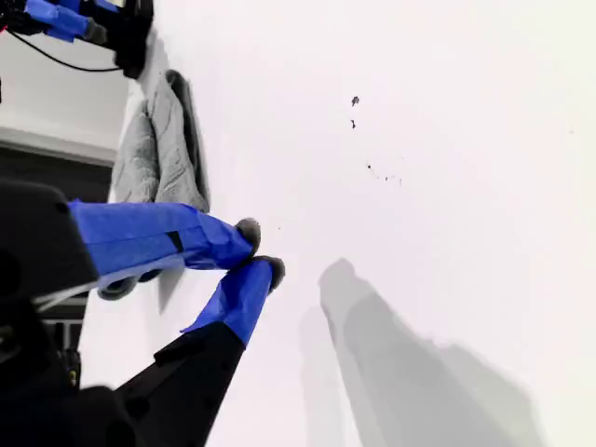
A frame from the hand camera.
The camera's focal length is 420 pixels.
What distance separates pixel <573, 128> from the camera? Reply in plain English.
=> The distance between the lens and pixel <573, 128> is 0.098 m.
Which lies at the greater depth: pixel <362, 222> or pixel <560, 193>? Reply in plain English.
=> As for pixel <362, 222> and pixel <560, 193>, the farther away is pixel <362, 222>.
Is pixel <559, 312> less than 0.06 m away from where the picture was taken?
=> Nope.
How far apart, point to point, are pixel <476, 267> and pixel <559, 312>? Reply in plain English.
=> Pixel <476, 267> and pixel <559, 312> are 0.023 m apart.
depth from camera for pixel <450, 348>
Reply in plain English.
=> Pixel <450, 348> lies at roughly 0.117 m from the camera.
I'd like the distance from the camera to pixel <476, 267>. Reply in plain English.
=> In camera coordinates, pixel <476, 267> has a depth of 0.114 m.
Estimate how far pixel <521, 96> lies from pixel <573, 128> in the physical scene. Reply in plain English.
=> Between pixel <573, 128> and pixel <521, 96>, the distance is 0.016 m.
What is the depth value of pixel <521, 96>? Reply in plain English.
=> In camera coordinates, pixel <521, 96> has a depth of 0.109 m.
